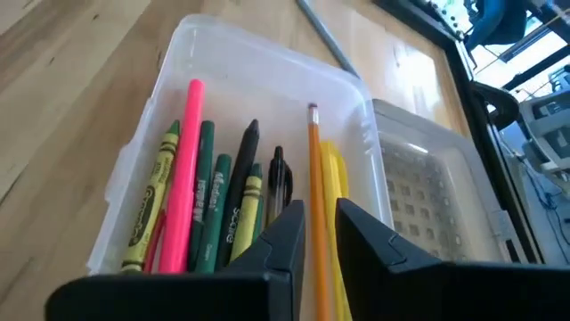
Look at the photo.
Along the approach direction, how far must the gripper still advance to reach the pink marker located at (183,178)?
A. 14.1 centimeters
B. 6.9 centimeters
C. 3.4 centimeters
C. 3.4 centimeters
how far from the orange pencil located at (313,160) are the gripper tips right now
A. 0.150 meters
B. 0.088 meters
B. 0.088 meters
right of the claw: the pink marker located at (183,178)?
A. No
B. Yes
A. No
